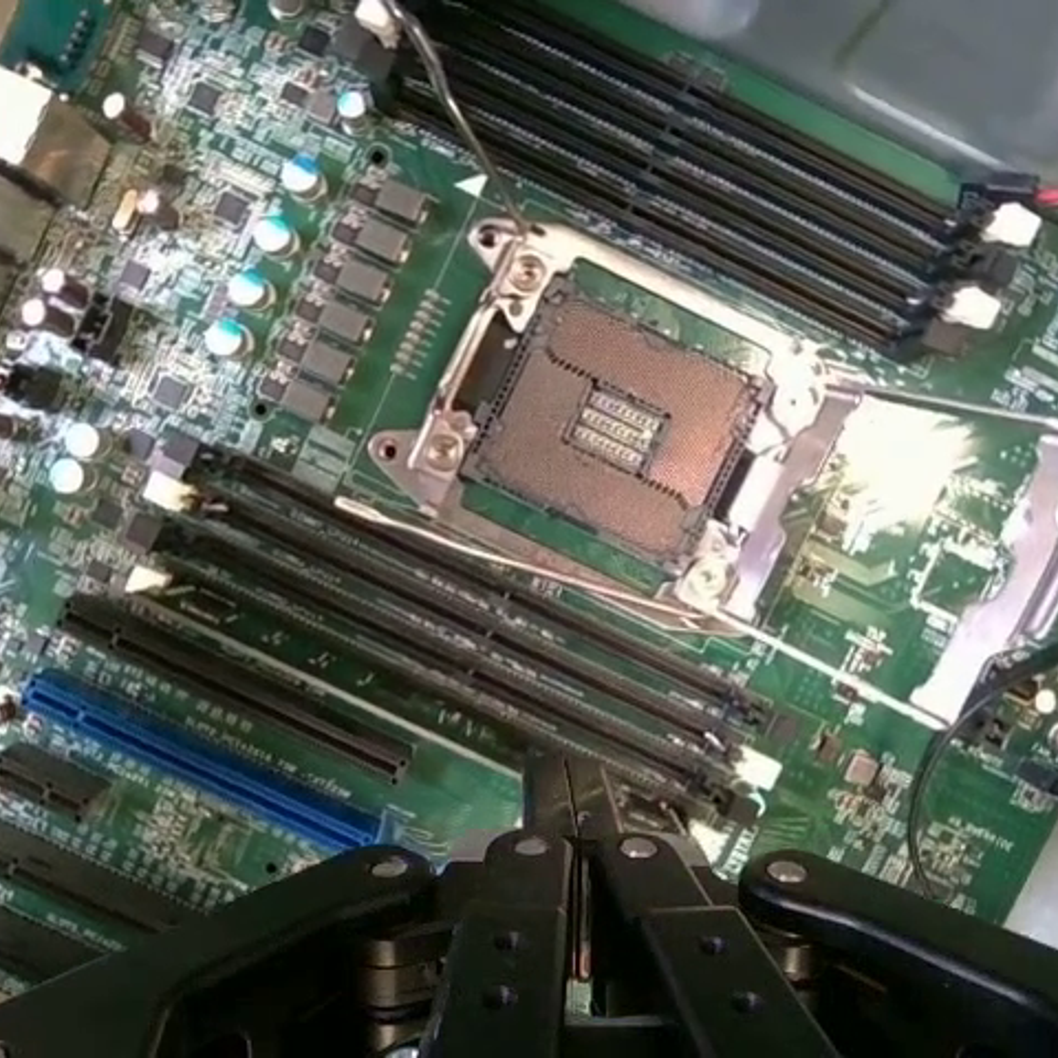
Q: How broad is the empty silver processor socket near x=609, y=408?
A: 5.8 centimetres
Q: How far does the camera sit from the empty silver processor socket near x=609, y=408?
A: 21.0 centimetres
